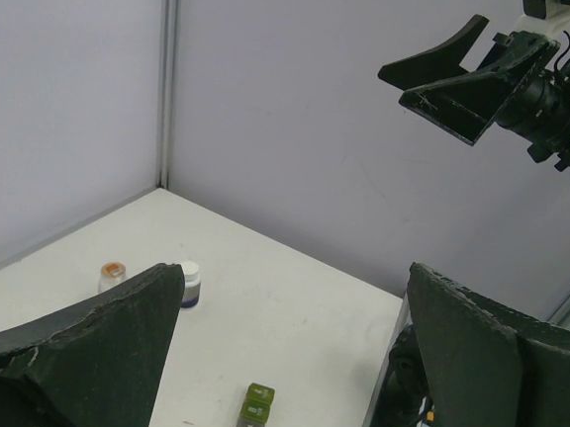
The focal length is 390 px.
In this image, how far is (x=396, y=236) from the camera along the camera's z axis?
0.891 m

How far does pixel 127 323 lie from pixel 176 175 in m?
1.036

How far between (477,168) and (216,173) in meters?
0.626

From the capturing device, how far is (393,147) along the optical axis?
0.812 meters

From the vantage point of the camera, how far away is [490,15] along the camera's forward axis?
653 millimetres

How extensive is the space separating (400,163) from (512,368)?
30.86 inches

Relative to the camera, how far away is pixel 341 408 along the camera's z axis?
2.024 feet

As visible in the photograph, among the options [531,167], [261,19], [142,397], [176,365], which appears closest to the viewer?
[142,397]

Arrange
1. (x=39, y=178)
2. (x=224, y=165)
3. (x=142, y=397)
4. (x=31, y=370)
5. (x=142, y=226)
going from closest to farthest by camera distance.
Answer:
1. (x=31, y=370)
2. (x=142, y=397)
3. (x=39, y=178)
4. (x=142, y=226)
5. (x=224, y=165)

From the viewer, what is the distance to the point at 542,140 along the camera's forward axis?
0.397 meters

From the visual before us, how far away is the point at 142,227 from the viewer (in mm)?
905

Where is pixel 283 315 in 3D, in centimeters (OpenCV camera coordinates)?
(-0.3, 20.2, 76.2)

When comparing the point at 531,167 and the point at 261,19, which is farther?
the point at 261,19

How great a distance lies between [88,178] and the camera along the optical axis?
88.1 centimetres

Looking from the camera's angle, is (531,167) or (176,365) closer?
(176,365)

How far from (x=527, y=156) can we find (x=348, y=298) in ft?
1.467

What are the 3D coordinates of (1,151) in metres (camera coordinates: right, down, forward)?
(-0.495, -0.108, 0.682)

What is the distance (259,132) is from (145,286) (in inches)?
33.14

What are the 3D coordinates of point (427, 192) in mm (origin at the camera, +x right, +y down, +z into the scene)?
(304, -45, 819)

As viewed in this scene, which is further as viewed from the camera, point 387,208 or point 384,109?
point 387,208

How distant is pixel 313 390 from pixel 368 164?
1.561 feet

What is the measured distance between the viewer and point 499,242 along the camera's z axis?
2.618 ft

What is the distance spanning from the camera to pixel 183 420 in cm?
55.6
